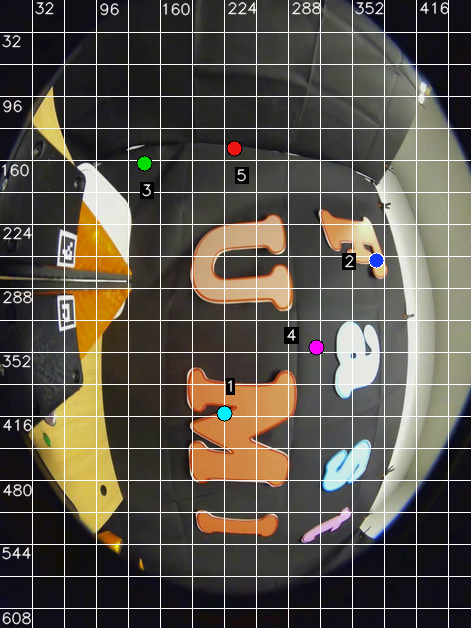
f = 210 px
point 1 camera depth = 55.0 cm
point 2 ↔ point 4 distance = 49.1 cm
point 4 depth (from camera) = 58.8 cm
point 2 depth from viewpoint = 65.7 cm
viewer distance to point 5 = 63.4 cm
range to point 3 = 61.7 cm
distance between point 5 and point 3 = 43.0 cm
